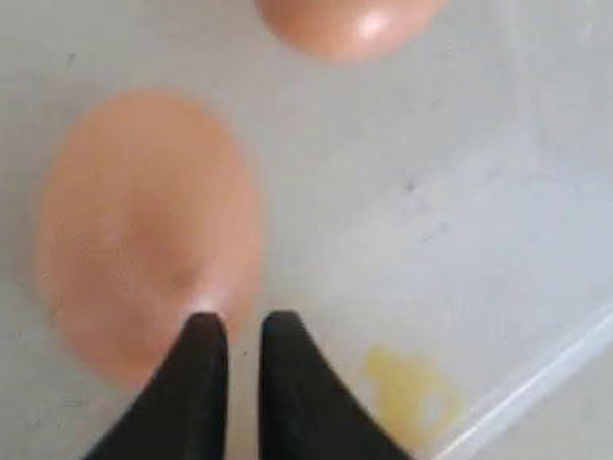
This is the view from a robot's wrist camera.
So is the spot at (86, 255) further from the camera than 30 cm, would you say?
(a) No
(b) Yes
a
From the spot at (259, 182), how far is the spot at (481, 403)?
(a) 11 cm
(b) 17 cm
a
which one closer to camera, the spot at (582, 435) or the spot at (259, 182)?
(a) the spot at (259, 182)
(b) the spot at (582, 435)
a
depth of the spot at (612, 19)
(a) 12 cm
(b) 52 cm
(c) 25 cm
c
Let me know the depth of the spot at (597, 288).
(a) 12 cm
(b) 57 cm
(c) 27 cm
(d) 6 cm
c
Tell me if the spot at (481, 403) is nearer to the camera than 50 cm.
(a) Yes
(b) No
a
